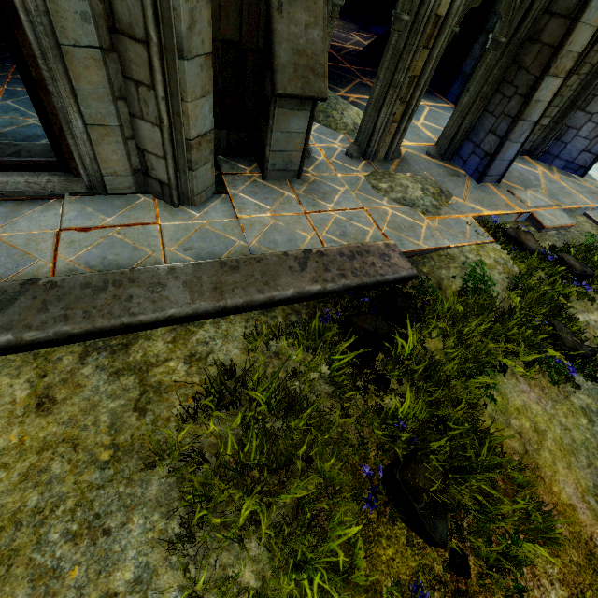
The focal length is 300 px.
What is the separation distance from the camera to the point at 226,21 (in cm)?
385

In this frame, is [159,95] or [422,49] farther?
[422,49]

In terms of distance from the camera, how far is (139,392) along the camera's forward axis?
270cm

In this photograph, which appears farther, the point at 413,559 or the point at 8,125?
the point at 8,125

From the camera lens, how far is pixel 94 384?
2695 millimetres

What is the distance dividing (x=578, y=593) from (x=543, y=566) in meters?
0.28

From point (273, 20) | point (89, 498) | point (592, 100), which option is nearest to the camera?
point (89, 498)

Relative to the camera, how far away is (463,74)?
9680 millimetres

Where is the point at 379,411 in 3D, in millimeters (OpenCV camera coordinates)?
(789, 1099, 2918)

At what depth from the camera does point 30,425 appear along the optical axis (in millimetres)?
2383

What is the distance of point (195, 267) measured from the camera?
347 cm

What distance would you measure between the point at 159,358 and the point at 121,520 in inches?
52.6

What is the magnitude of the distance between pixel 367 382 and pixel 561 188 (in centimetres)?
810

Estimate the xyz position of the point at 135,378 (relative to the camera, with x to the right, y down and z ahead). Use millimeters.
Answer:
(-1522, 746, 2791)

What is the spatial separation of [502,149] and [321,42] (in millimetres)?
4532

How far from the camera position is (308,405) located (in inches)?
104

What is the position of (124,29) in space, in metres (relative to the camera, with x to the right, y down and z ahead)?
(-1.67, -2.59, 2.87)

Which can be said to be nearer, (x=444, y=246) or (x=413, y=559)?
(x=413, y=559)

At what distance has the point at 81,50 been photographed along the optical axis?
2947mm

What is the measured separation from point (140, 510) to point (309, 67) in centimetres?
503

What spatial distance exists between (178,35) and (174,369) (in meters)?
3.23

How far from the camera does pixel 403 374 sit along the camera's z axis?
10.4 feet

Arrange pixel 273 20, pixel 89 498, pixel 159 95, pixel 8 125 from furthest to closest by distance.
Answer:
pixel 8 125
pixel 273 20
pixel 159 95
pixel 89 498
